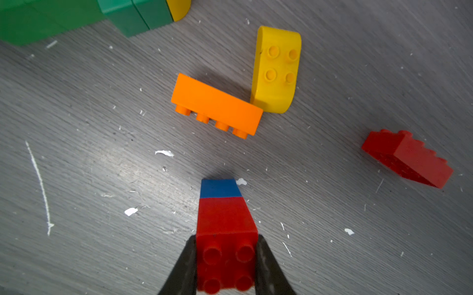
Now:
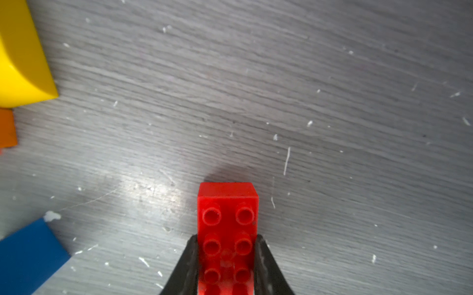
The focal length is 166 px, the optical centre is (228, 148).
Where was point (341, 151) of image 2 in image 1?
[410, 186]
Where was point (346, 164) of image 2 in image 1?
[410, 194]
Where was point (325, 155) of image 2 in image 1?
[402, 186]
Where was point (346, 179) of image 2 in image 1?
[407, 202]
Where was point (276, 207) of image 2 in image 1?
[369, 208]
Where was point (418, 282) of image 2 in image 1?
[421, 272]
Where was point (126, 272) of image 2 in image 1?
[273, 228]
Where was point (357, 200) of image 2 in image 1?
[408, 216]
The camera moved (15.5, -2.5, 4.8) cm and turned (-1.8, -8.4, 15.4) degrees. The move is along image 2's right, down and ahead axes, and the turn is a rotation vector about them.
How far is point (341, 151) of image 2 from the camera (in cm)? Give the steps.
In image 1: (410, 186)
Lens distortion: small
Corrected for the turn = (410, 186) rotated by (1.8, 8.4, -15.4) degrees = (478, 124)
Disparity in x = 478 - 341 = 137 px
Pixels from centre = 478 - 228 = 250 px
Depth = (focal length · move right - pixels from centre · move ahead) / disparity = (166 · 15.5 - 250 · 4.8) / 137 = (2573 - 1200) / 137 = 1373 / 137 = 10.0 cm
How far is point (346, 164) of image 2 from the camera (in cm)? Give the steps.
In image 1: (410, 194)
Lens distortion: small
Corrected for the turn = (410, 194) rotated by (1.8, 8.4, -15.4) degrees = (480, 134)
Disparity in x = 480 - 346 = 134 px
Pixels from centre = 480 - 228 = 252 px
Depth = (focal length · move right - pixels from centre · move ahead) / disparity = (166 · 15.5 - 252 · 4.8) / 134 = (2573 - 1209.6) / 134 = 1363.4 / 134 = 10.2 cm
